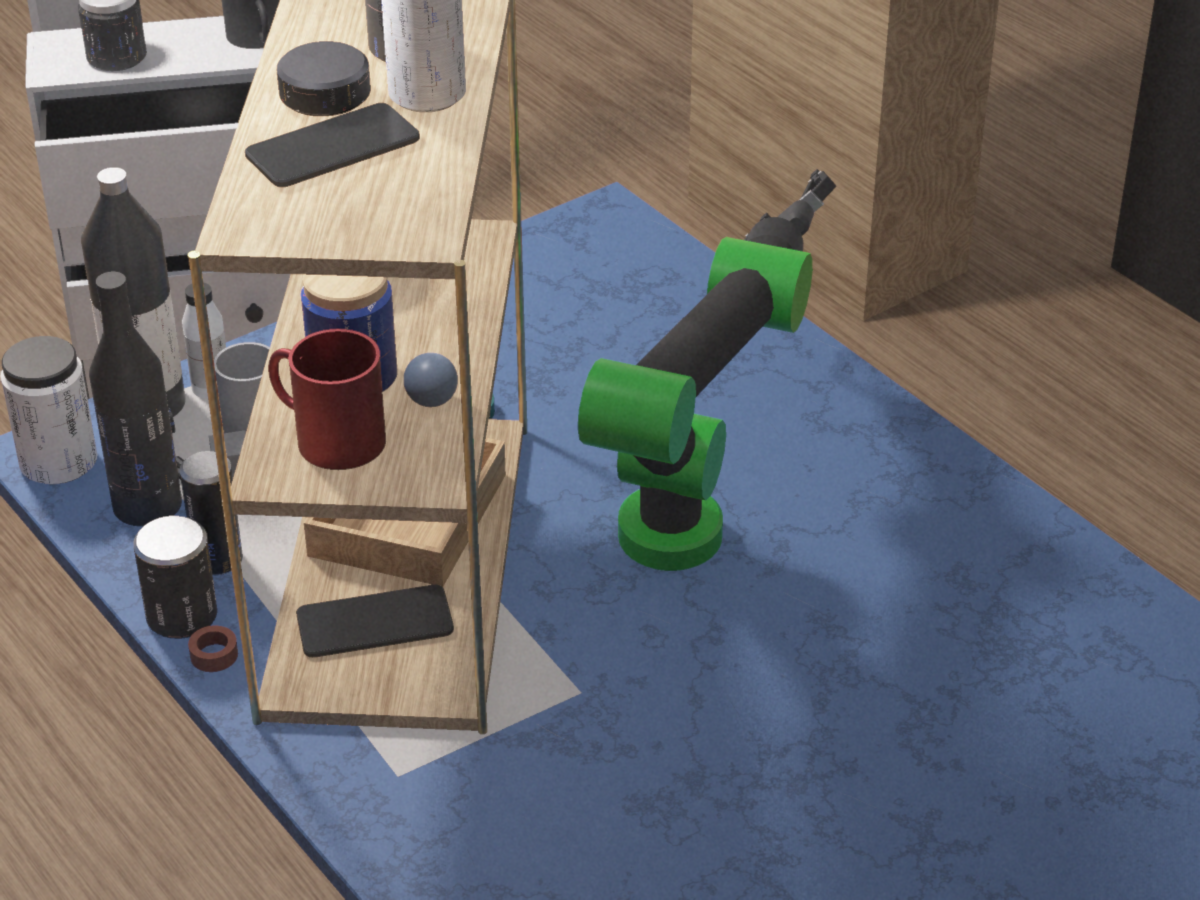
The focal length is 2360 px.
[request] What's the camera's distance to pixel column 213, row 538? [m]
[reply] about 2.47 m
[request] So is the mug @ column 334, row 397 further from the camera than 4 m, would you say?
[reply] no
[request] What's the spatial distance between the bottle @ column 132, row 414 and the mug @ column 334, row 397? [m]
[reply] about 0.42 m
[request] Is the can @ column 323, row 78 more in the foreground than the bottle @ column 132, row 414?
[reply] yes
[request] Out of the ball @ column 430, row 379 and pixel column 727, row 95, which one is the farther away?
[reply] pixel column 727, row 95
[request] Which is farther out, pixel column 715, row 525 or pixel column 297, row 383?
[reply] pixel column 715, row 525
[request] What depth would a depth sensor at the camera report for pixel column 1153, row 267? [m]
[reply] about 4.16 m
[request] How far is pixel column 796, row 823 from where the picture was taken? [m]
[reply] about 2.24 m
